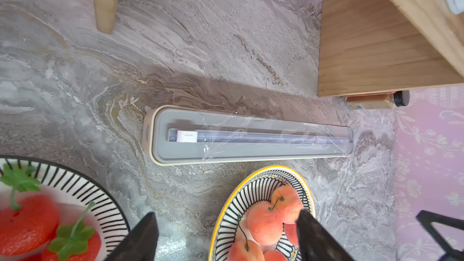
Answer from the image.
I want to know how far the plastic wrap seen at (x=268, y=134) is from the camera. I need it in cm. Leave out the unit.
24.3
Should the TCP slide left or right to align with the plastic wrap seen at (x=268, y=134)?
right
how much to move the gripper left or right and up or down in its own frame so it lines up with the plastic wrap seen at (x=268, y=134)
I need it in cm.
right 5.1; down 4.8
